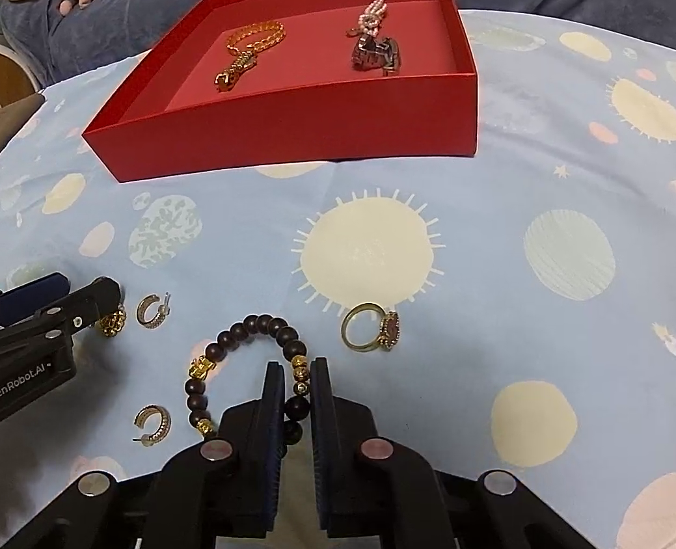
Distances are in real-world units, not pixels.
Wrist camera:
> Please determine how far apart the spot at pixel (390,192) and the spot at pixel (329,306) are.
Around 6.7 cm.
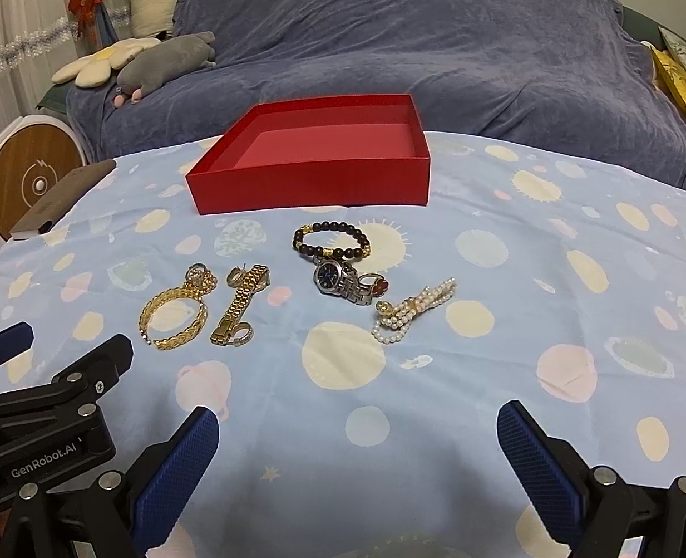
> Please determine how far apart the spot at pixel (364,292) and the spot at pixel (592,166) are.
Around 42.7 cm.
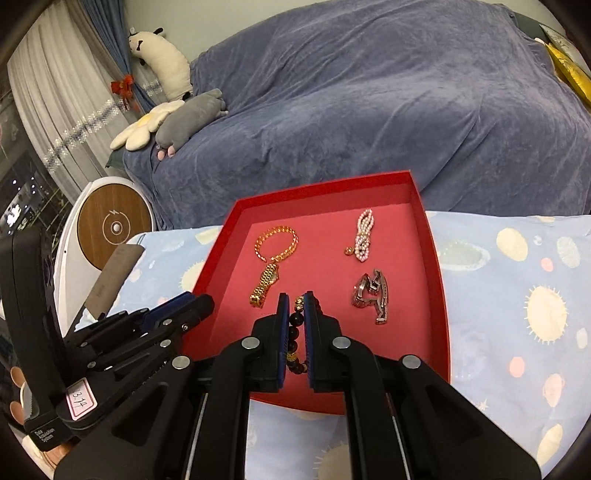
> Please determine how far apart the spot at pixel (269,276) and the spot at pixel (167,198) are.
Around 99.5 cm.
